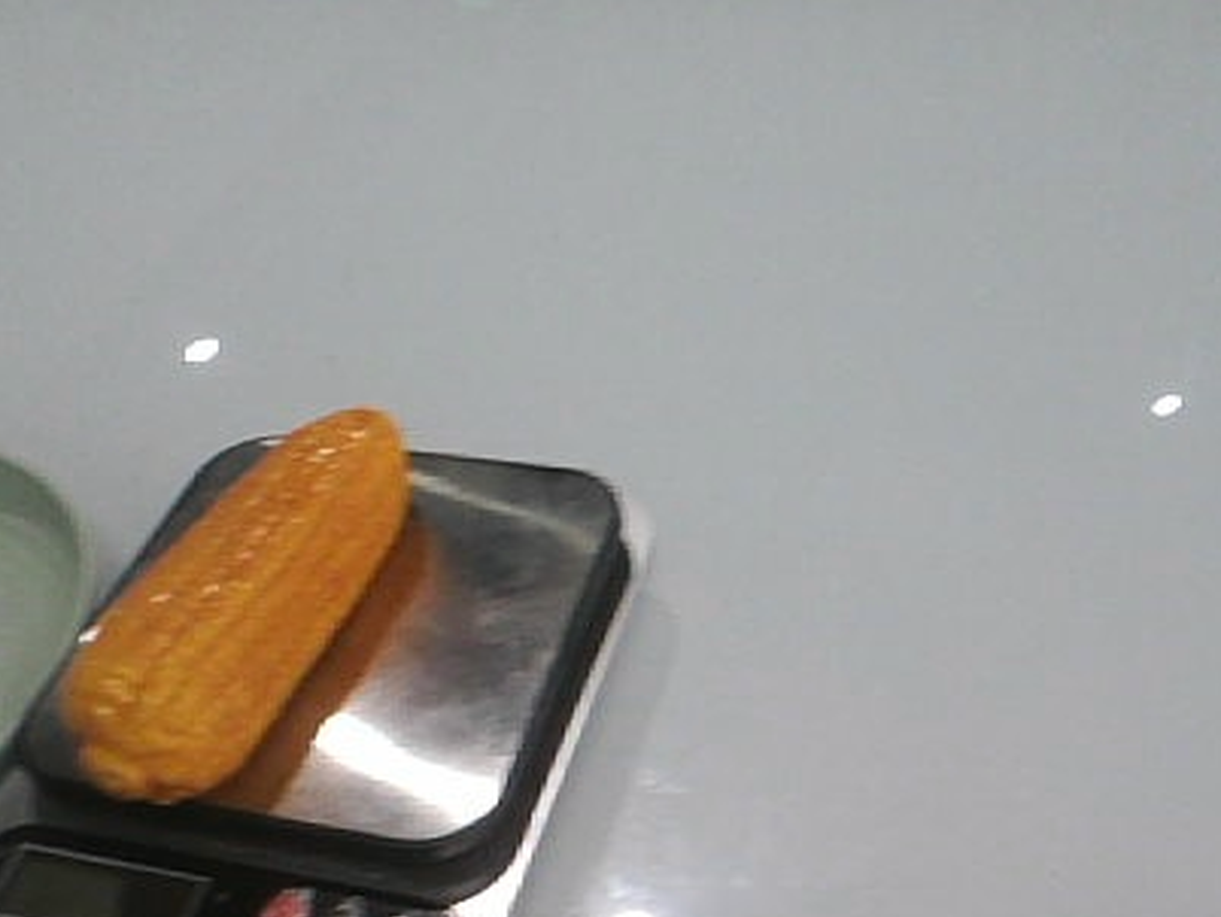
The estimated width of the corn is 0.045 m.
